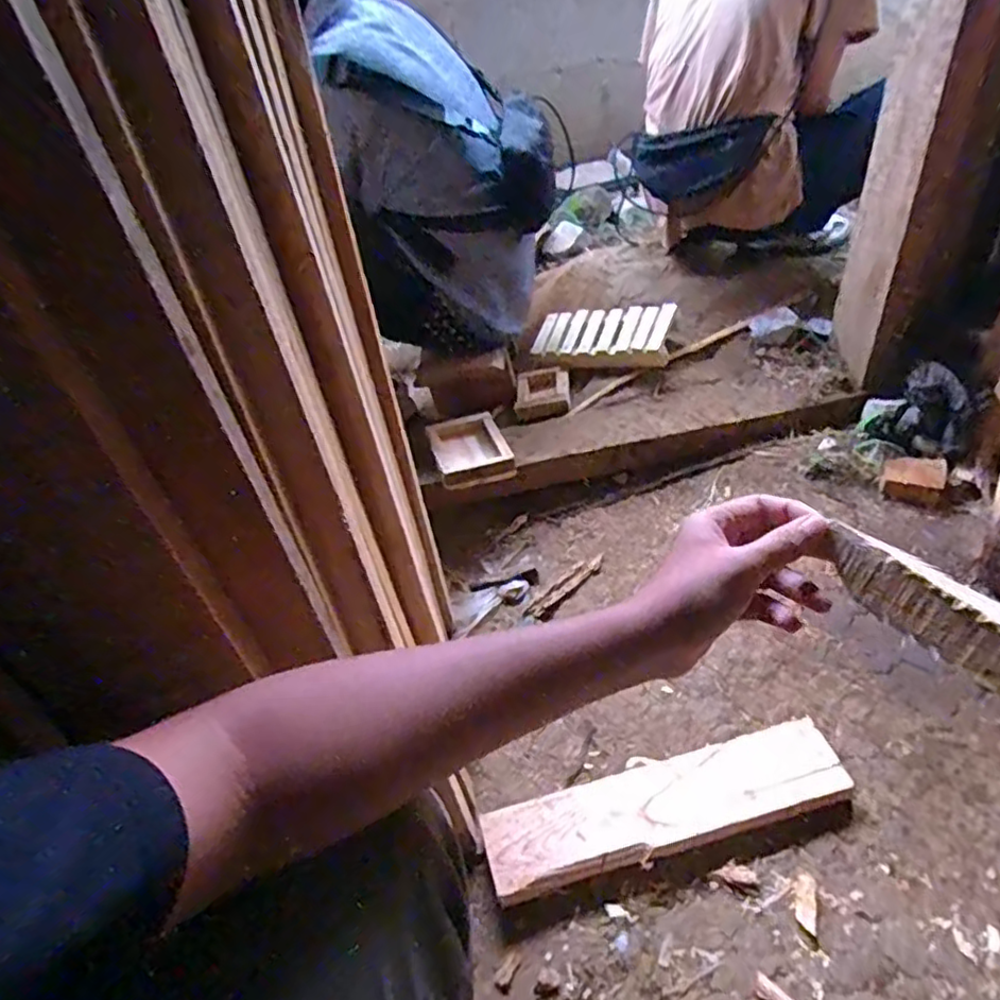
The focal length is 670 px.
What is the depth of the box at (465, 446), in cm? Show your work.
Edges: (434, 464), (510, 447)
Real span: about 13.7 cm
Span in the image = sqrt((510 - 434)^2 + (464 - 447)^2) = 78 px
Distance = focal length * real span / span in the image = 670 * 13.7 / 78 = 117.7 cm
